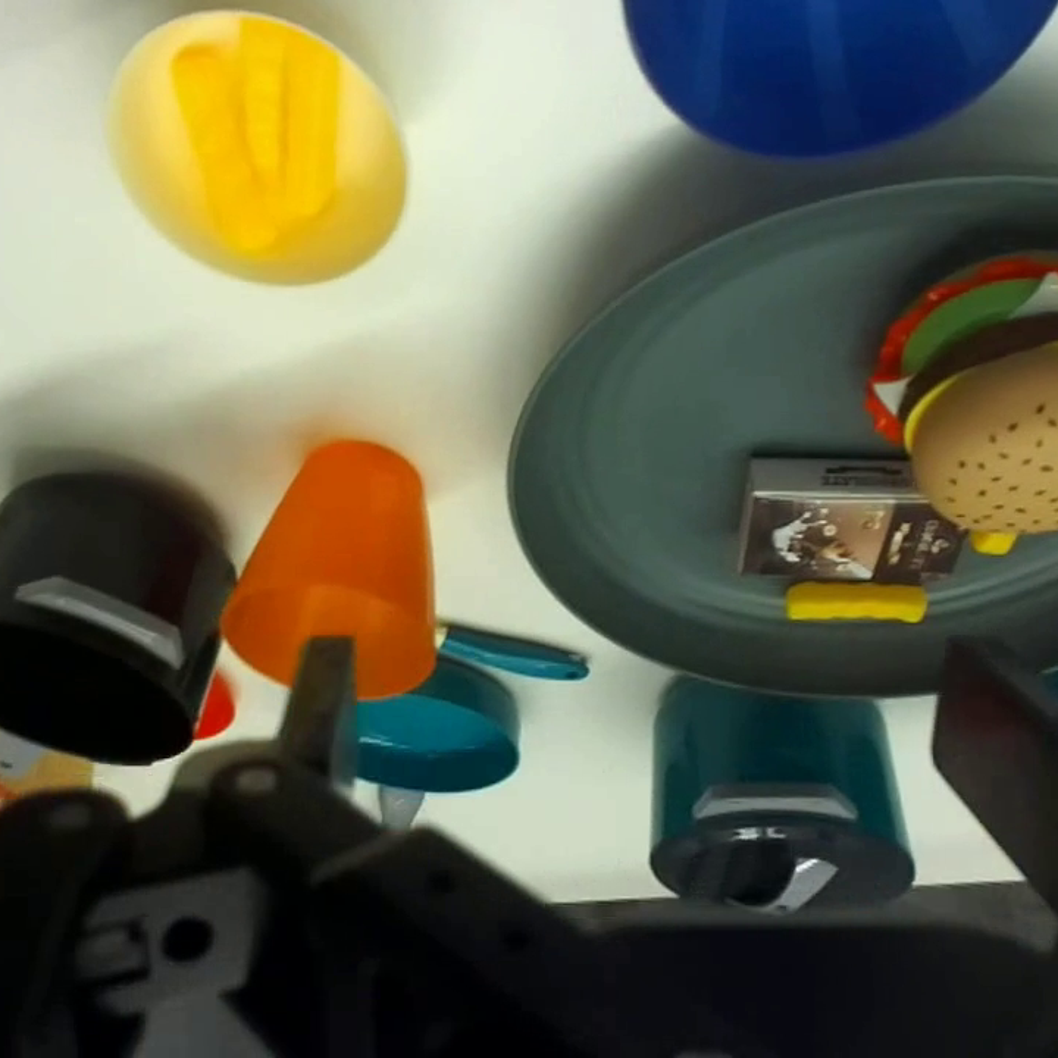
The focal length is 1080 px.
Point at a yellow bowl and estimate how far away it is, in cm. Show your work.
Pixel: (369, 182)
Endpoints: (110, 147), (403, 147)
Apparent span = 403 - 110 = 293 px
Actual span ≈ 8.2 cm
Distance = focal length * actual span / apparent span = 1080 * 8.2 / 293 = 30.2 cm
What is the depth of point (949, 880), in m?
0.735
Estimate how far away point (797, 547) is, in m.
0.407
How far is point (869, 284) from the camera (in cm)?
33.6
